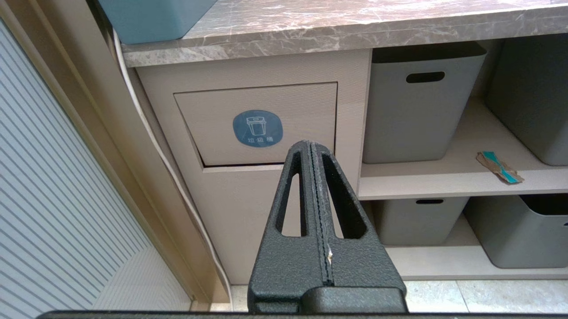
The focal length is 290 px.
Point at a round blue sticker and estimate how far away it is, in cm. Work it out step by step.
Position in the image: (257, 124)
Edge pixels: (233, 128), (282, 128)
Span in pixels = 282 - 233 = 49 px
True span ≈ 9.9 cm
Distance = focal length * true span / span in pixels = 290 * 9.9 / 49 = 58.6 cm
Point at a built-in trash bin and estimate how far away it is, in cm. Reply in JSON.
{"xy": [423, 74], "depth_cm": 63.4}
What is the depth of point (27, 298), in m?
0.382
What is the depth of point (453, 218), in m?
0.924
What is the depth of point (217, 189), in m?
0.705
